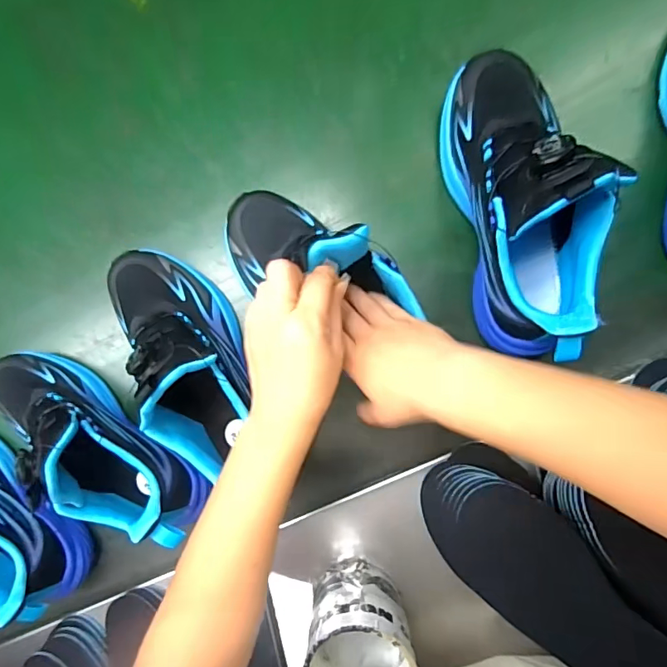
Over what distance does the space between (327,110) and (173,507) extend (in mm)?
396

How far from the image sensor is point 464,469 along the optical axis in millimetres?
393

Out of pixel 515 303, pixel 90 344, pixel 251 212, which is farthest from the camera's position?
pixel 90 344

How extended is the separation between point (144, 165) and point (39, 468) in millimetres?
315

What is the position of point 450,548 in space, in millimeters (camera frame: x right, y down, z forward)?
(94, 179, 390)

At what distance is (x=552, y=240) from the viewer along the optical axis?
457 millimetres

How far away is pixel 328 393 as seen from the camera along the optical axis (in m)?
0.327

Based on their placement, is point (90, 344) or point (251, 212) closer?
point (251, 212)

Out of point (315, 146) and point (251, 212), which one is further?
point (315, 146)

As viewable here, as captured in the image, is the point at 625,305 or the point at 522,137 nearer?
the point at 522,137

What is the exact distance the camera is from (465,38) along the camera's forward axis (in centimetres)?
50.8

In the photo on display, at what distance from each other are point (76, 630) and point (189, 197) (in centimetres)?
45.4

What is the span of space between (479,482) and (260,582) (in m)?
0.183

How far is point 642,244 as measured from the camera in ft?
1.574

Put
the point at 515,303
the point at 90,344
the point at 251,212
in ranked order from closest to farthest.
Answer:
the point at 515,303 < the point at 251,212 < the point at 90,344

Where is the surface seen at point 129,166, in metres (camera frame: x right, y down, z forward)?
(-0.209, -0.162, 0.500)

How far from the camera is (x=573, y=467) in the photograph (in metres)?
0.262

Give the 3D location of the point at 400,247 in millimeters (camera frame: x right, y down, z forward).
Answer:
(59, -75, 493)

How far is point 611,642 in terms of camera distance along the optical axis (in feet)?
1.135

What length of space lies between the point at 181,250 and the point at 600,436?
0.399 metres

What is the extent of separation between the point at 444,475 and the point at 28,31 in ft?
1.933

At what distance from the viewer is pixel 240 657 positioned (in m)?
0.269

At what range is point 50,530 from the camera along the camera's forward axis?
1.390 feet
